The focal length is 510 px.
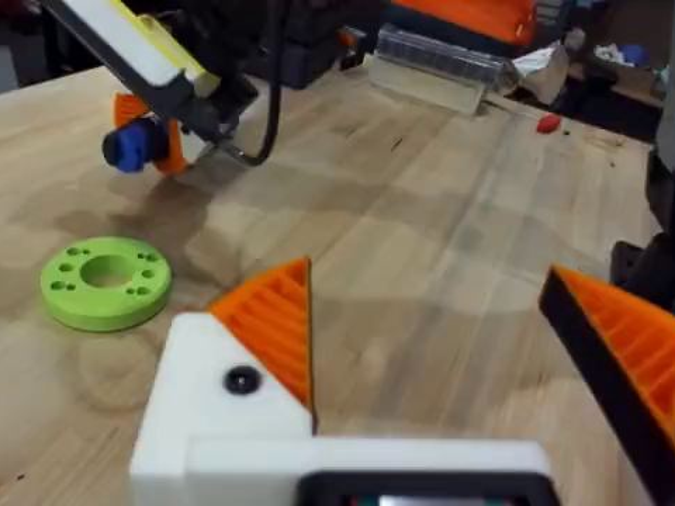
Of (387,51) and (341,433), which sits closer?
(341,433)

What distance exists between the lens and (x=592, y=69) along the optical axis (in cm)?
161.1

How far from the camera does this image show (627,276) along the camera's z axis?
491 millimetres

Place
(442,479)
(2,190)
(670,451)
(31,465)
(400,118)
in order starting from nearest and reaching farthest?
(442,479), (670,451), (31,465), (2,190), (400,118)

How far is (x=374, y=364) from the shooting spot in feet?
1.222

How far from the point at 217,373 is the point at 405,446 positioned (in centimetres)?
5.4

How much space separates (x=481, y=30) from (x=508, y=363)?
57.9cm

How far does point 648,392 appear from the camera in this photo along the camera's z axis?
148 millimetres

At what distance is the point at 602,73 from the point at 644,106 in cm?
16.0

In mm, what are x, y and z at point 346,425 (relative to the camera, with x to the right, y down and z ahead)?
(6, 110, 326)

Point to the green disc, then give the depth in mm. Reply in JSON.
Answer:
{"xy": [104, 279], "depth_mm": 380}

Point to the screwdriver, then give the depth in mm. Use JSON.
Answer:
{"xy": [127, 148], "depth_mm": 443}

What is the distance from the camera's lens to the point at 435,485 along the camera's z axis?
9.6cm

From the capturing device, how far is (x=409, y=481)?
96 mm

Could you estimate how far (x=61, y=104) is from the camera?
596mm

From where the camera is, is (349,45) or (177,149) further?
(349,45)

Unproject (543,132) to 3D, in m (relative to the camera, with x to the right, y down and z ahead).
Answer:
(0.323, -0.189, 0.828)

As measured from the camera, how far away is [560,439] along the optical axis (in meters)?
0.354

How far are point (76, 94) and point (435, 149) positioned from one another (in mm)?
465
